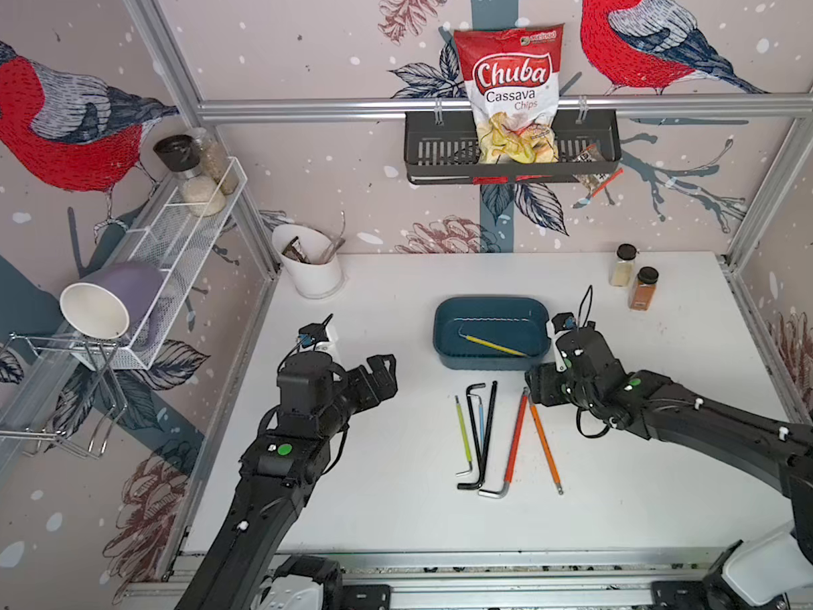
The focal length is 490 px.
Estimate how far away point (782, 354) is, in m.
1.10
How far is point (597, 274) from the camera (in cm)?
121.1
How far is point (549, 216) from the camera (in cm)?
121.1
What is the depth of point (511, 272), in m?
1.21
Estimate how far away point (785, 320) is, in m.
1.09
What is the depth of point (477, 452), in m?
0.91
